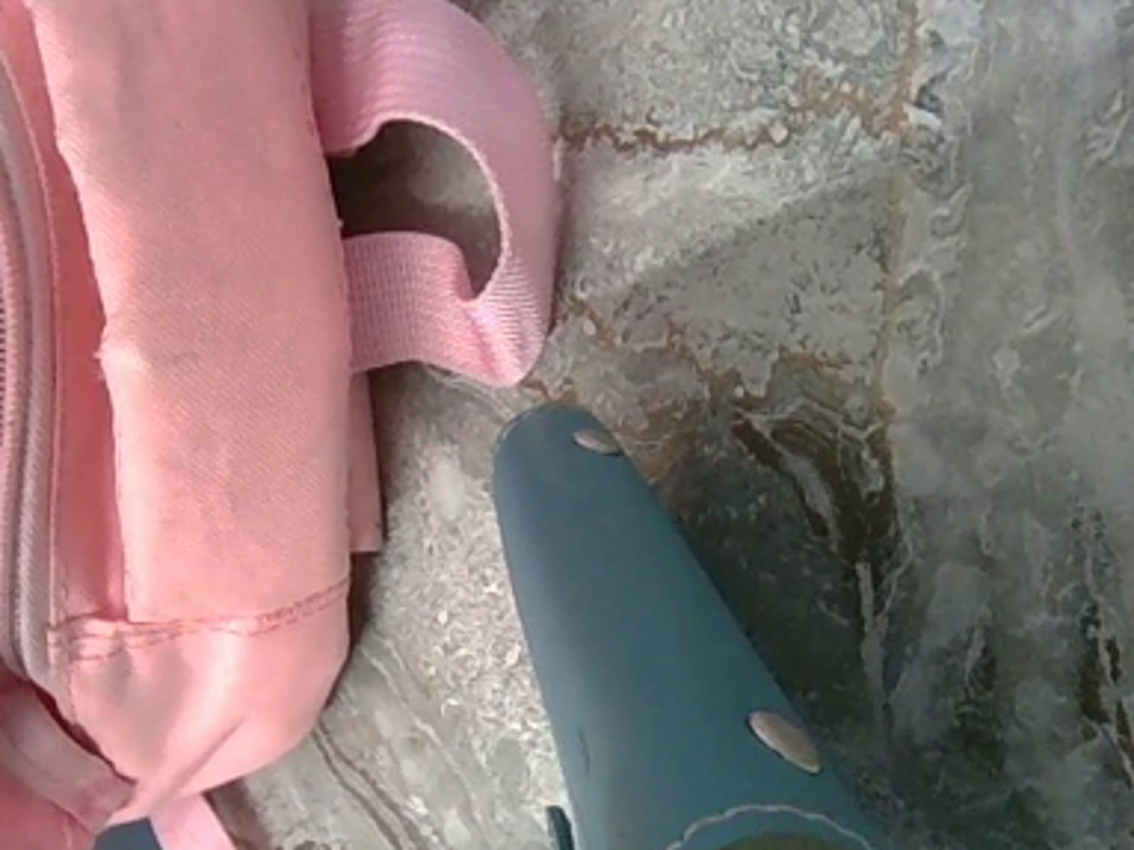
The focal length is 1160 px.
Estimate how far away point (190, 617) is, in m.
0.210
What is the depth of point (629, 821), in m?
0.086
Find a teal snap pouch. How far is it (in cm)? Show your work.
Position in the image: (638, 641)
Endpoints: (564, 769), (766, 663)
Size in pixels = sqrt((766 - 564)^2 + (769 - 663)^2) = 228 px
Actual size: about 2.1 cm
Distance from the camera = focal length * actual size / size in pixels = 1160 * 2.1 / 228 = 10.7 cm
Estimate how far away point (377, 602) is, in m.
0.250
